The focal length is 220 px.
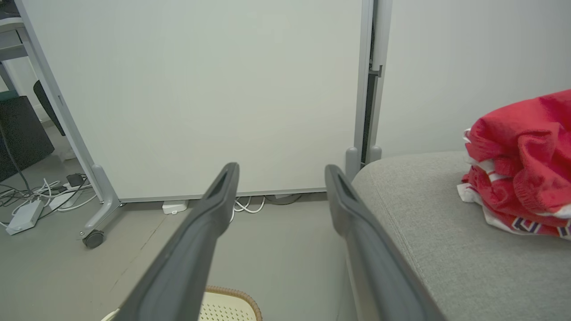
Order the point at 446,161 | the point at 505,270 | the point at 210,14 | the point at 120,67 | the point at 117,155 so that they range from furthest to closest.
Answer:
the point at 117,155
the point at 120,67
the point at 210,14
the point at 446,161
the point at 505,270

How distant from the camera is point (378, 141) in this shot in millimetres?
743

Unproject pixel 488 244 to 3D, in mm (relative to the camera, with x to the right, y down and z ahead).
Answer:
(233, 97, 236)

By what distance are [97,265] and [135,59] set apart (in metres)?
0.674

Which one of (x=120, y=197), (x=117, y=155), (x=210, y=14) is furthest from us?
(x=120, y=197)

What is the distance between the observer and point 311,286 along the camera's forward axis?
0.586 meters

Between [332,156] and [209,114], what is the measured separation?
1.441ft

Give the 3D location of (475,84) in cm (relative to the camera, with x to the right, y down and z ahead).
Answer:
(58.1, -22.6, 63.4)

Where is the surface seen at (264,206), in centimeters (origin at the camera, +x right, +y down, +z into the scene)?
(-7.8, 19.2, 89.2)

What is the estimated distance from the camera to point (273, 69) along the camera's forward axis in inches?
25.29

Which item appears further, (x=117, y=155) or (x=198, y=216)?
(x=117, y=155)

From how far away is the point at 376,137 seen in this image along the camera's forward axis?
2.415 ft

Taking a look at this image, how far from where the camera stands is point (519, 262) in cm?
20.9

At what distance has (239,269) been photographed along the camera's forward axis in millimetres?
649

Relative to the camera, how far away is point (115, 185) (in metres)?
0.859

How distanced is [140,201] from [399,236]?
963mm

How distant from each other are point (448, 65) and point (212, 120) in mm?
736

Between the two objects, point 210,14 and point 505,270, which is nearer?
point 505,270

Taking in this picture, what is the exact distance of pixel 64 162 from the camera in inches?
60.46

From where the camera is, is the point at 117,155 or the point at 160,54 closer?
the point at 160,54

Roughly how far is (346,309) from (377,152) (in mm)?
487

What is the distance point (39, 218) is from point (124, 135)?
68.7cm

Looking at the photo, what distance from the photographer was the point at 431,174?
37.1 centimetres
